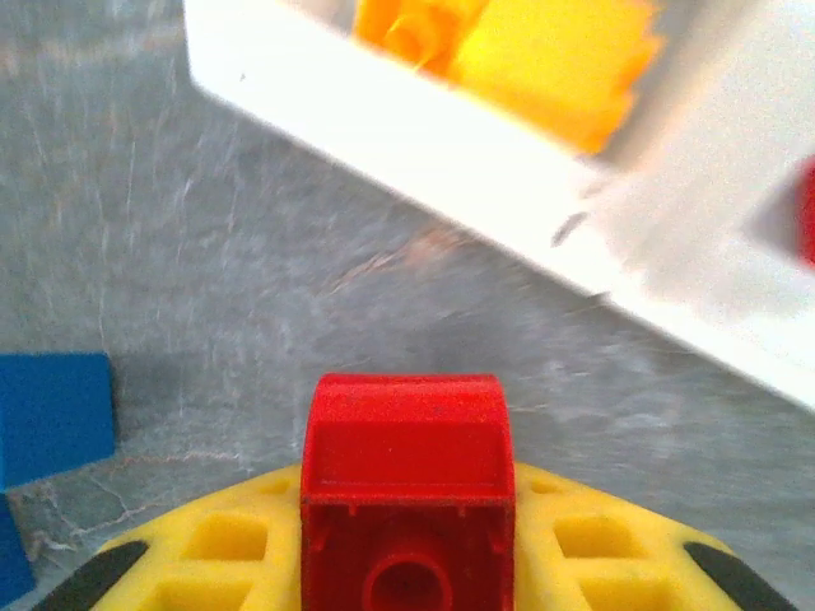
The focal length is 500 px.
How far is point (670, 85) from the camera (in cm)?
11.5
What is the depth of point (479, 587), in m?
0.075
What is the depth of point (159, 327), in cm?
15.7
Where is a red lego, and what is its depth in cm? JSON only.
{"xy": [408, 497], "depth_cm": 7.3}
